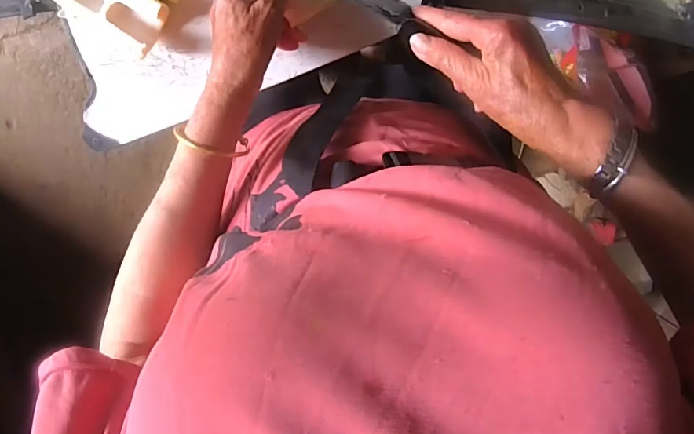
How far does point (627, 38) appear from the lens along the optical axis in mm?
950

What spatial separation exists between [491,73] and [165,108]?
0.325 meters

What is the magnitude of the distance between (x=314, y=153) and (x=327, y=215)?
6.5 centimetres

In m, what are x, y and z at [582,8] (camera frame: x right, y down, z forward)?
(0.264, -0.220, 0.446)

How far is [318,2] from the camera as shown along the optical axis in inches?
15.48

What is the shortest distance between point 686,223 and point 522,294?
0.190 metres

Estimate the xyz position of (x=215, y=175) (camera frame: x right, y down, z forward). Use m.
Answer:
(-0.097, -0.030, 0.348)

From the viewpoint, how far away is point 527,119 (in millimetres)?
304

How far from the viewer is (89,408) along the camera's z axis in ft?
0.737

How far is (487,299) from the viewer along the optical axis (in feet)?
0.592

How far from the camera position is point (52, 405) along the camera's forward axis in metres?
0.224

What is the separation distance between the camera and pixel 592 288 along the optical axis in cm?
17.3

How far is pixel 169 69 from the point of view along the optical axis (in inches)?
17.39

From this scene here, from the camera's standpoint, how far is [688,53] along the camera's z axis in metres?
0.915

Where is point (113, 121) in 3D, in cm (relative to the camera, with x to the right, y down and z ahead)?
(-24.5, -9.9, 45.9)
